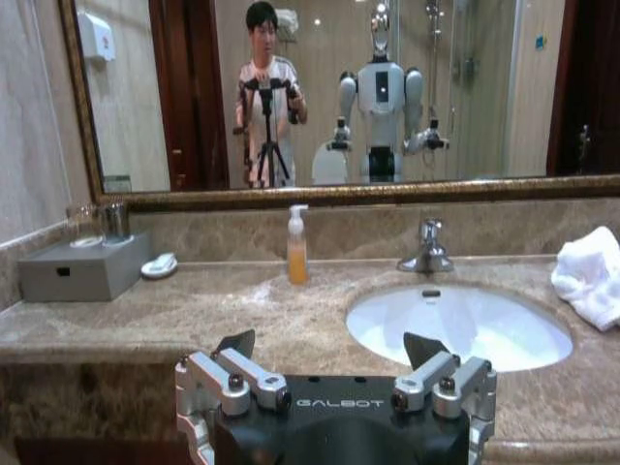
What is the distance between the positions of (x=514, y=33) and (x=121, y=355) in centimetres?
289.2

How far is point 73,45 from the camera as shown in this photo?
2.975ft

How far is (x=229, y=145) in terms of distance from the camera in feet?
7.58

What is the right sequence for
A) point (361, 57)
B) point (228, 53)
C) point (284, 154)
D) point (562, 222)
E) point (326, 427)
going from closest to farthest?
point (326, 427), point (562, 222), point (284, 154), point (228, 53), point (361, 57)

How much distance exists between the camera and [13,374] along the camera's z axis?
2.409 ft

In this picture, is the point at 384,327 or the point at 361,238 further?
the point at 361,238

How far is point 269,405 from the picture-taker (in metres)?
0.12

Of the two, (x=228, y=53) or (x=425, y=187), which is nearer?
(x=425, y=187)

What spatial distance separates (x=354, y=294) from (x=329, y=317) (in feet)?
0.37

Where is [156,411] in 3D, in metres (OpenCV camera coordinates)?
(-0.370, 0.310, 0.725)

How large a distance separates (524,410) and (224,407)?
0.51 metres

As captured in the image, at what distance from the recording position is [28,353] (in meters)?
0.69

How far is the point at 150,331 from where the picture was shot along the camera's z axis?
27.55 inches

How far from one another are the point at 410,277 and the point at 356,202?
22.6 cm

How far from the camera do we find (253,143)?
2.04 m

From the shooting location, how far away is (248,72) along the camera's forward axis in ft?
6.75

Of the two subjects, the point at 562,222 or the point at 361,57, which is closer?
the point at 562,222

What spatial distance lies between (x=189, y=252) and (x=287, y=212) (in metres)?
0.34

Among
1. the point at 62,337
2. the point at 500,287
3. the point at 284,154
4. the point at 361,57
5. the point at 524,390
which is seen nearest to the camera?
the point at 524,390

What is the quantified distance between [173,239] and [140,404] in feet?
1.34

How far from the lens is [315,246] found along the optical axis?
0.98 metres

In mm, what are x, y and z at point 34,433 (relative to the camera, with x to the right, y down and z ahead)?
(-703, 375, 781)

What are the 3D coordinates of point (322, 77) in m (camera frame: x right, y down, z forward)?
(0.075, -1.224, 3.249)
